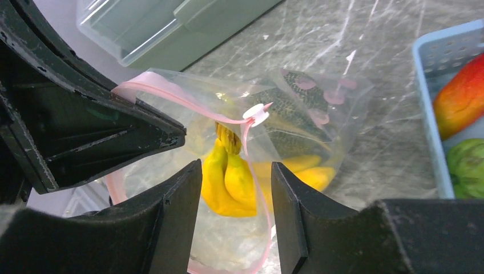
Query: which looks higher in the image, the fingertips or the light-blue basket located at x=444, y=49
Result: The light-blue basket located at x=444, y=49.
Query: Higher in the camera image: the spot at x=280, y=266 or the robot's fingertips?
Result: The robot's fingertips.
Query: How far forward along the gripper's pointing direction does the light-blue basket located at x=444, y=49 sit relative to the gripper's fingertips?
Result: 18.1 cm.
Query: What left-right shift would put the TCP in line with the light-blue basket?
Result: 23.7 cm to the right.
